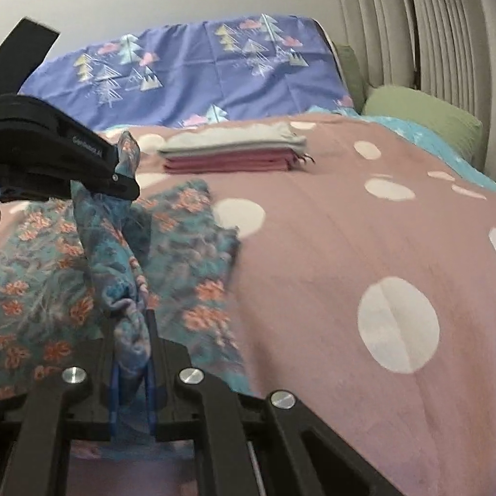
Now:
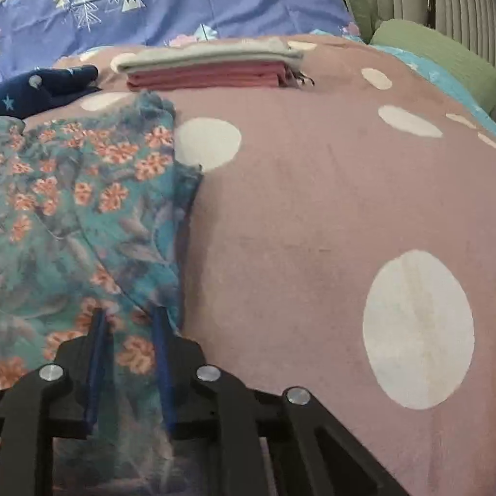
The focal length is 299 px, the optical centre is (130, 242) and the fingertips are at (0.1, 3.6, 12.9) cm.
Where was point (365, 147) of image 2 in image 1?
[354, 212]
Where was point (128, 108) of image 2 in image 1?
[173, 189]
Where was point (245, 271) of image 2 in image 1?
[273, 297]
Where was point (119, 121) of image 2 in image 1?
[167, 199]
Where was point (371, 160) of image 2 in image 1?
[358, 221]
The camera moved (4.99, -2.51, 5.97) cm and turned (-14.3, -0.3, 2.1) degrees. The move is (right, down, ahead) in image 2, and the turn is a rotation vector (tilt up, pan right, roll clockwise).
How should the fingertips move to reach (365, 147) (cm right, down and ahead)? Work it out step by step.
In image 1: (354, 212)
Lens distortion: too large to triangulate
Depth: about 14.6 cm
Right of the camera: about 15.8 cm
Down from the camera: about -6.4 cm
From the fingertips = (right, down, depth) - fingertips = (15.8, -6.4, 14.6) - (0.1, 3.6, 12.9) = (15.7, -10.0, 1.7) cm
Between the fingers? no
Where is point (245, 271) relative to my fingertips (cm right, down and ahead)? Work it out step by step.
In image 1: (273, 297)
Lens distortion: too large to triangulate
Depth: about 12.5 cm
Right of the camera: about 5.1 cm
Down from the camera: about 1.3 cm
From the fingertips = (right, down, depth) - fingertips = (5.1, 1.3, 12.5) - (0.1, 3.6, 12.9) = (5.0, -2.3, -0.4) cm
Between the fingers? no
